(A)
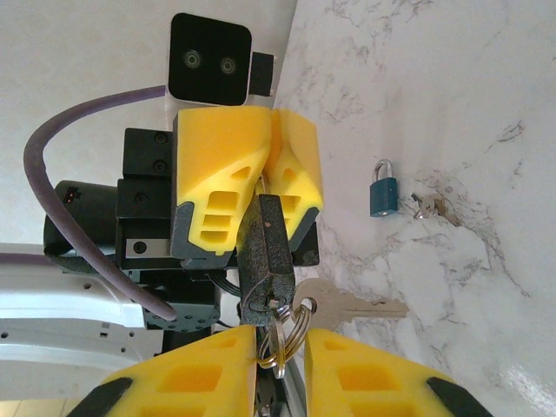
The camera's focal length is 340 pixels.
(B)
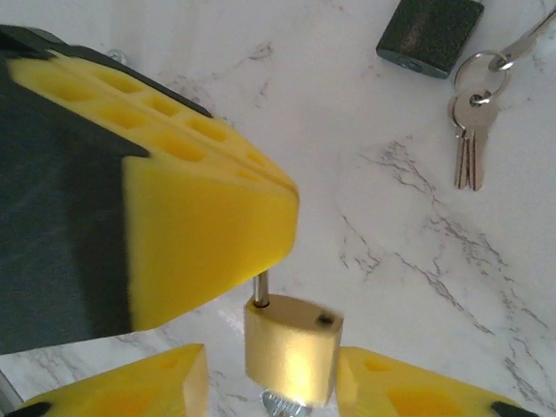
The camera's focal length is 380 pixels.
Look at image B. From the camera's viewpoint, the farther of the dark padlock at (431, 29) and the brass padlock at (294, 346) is the dark padlock.
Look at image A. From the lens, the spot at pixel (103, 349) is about 37 cm away.
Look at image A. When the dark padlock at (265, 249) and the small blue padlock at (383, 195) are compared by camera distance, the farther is the small blue padlock.
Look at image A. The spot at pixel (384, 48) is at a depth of 29 cm.
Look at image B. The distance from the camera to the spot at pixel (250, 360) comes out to 10 cm.
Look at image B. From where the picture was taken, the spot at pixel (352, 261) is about 17 cm away.
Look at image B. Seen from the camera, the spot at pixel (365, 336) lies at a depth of 17 cm.
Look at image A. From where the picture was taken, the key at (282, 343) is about 9 cm away.
